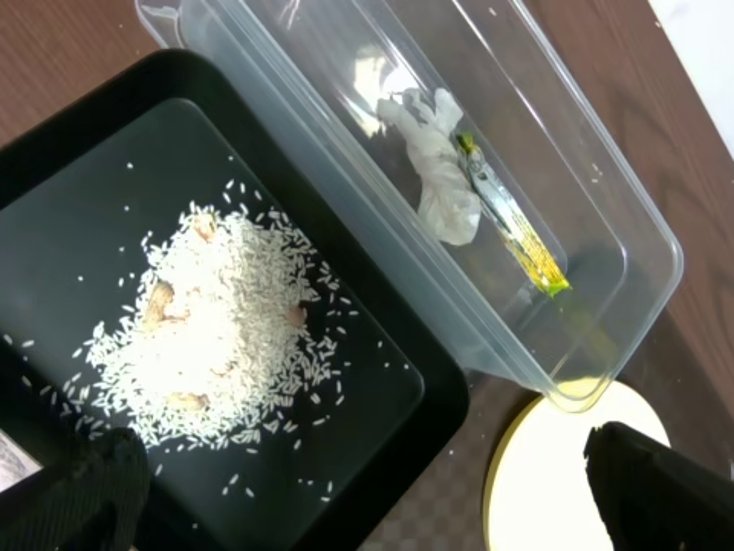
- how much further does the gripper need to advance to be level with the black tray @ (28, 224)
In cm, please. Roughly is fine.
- 17 centimetres more.
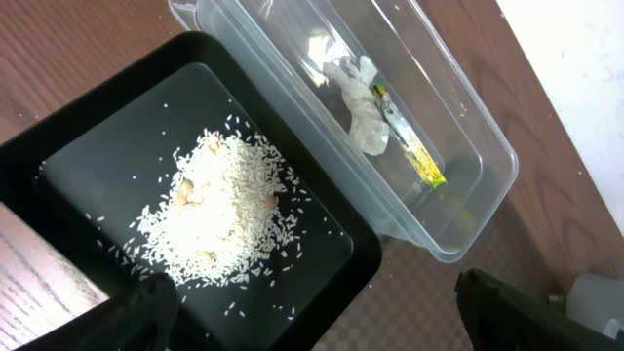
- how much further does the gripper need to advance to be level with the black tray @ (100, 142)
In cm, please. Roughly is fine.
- 17 centimetres more.
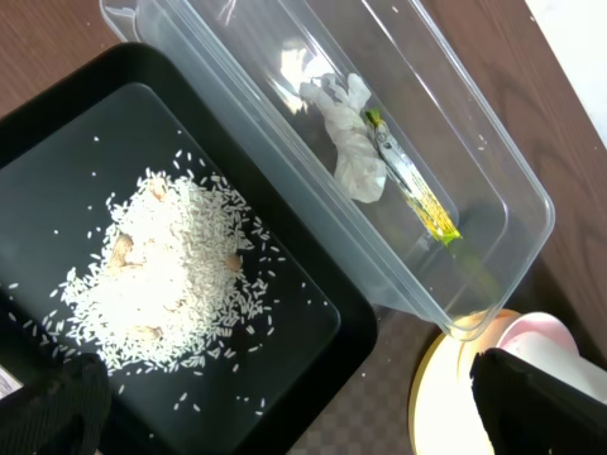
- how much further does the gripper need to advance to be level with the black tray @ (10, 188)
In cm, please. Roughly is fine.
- 17 centimetres more.
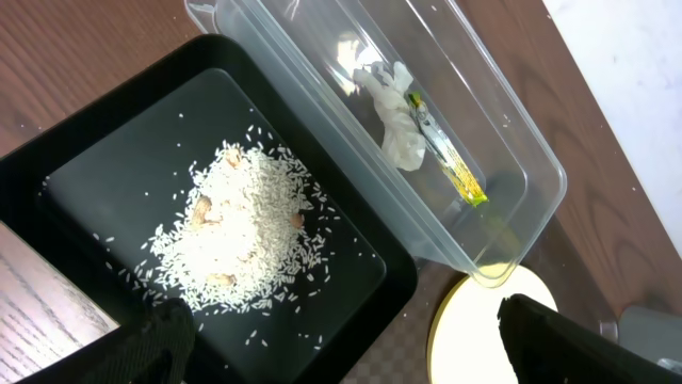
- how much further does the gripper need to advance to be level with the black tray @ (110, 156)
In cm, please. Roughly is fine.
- 17 centimetres more.
